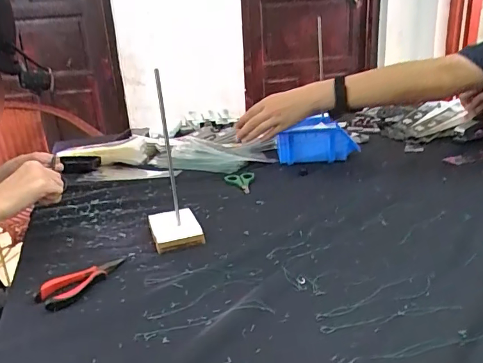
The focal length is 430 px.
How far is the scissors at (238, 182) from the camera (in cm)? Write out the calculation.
Edge pixels: (224, 178), (254, 178)
Real size across the view ≈ 5.9 cm
Size in pixels = 254 − 224 = 30 px
Depth = focal length × real size ÷ size in pixels = 430 × 5.9 ÷ 30 = 84.6 cm
